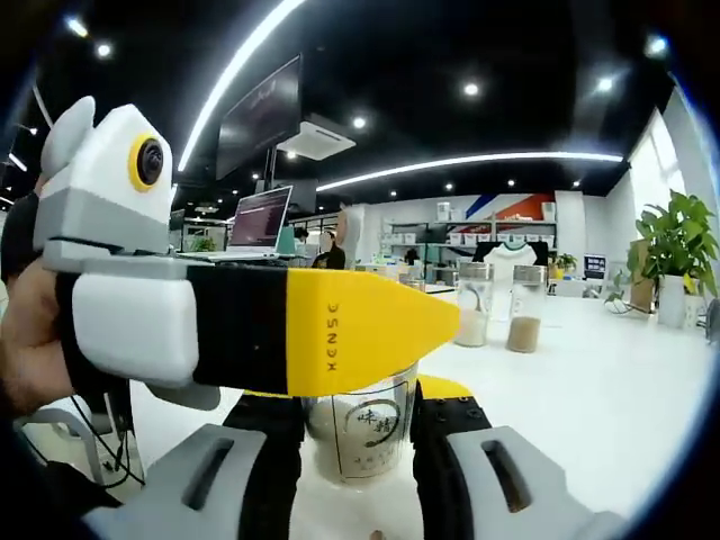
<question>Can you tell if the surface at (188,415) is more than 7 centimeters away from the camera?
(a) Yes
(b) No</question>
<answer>(a) Yes</answer>
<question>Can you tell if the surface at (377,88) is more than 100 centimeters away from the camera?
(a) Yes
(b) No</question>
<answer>(a) Yes</answer>
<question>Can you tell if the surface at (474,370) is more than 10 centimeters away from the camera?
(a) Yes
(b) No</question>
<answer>(a) Yes</answer>
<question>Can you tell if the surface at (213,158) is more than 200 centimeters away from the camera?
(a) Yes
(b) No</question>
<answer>(a) Yes</answer>
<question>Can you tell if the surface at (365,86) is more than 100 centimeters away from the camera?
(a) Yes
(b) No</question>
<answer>(a) Yes</answer>
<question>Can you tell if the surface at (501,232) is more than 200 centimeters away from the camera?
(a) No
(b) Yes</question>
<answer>(b) Yes</answer>
